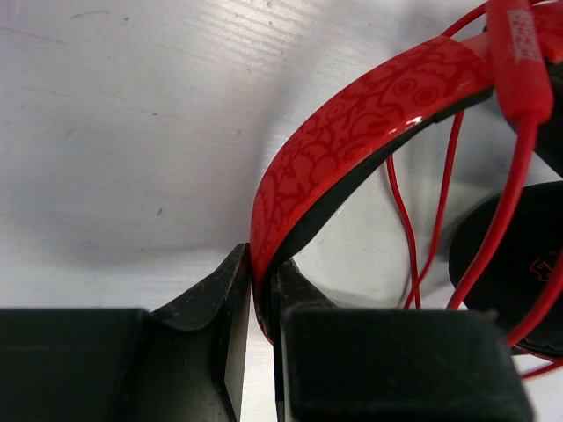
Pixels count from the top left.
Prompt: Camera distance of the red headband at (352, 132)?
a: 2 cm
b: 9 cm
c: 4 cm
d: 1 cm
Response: b

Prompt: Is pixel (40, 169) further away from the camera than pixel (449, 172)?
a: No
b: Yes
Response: a

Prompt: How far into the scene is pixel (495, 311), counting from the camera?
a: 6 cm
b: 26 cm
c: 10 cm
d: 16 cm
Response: d

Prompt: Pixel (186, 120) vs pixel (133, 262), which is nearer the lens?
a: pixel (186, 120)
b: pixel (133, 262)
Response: a

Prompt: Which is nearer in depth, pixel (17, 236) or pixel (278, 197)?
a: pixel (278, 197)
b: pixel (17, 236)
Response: a

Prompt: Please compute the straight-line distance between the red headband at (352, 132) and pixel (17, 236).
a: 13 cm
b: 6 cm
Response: a

